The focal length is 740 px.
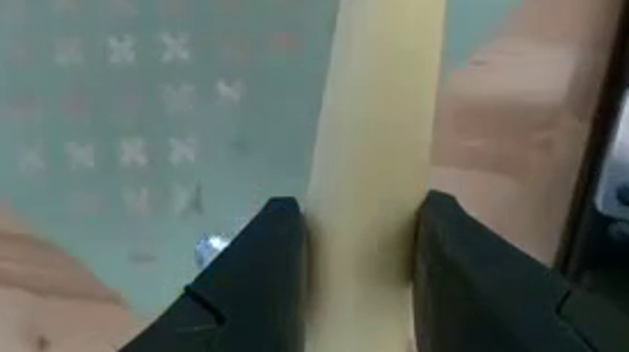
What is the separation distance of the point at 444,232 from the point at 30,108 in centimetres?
10.4

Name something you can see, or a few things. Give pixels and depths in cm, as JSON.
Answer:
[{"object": "knife", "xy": [378, 46], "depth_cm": 9.9}]

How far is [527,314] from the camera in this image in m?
0.07

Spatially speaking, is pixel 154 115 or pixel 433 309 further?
pixel 154 115

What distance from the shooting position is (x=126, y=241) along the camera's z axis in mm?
167

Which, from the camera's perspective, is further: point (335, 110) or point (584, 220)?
point (584, 220)

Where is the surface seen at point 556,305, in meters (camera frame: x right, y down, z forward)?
(0.023, 0.012, 0.073)

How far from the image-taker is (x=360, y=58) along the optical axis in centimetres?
10.0

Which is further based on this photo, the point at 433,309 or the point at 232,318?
the point at 433,309

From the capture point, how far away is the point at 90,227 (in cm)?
16.6

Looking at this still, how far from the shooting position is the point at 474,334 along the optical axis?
3.08 inches

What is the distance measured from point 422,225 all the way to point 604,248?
209 mm

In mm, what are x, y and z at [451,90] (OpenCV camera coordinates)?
(53, -34, 290)

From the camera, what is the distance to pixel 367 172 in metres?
0.10

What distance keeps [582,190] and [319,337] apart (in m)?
0.21

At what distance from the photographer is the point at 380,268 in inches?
4.16

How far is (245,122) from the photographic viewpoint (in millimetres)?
159
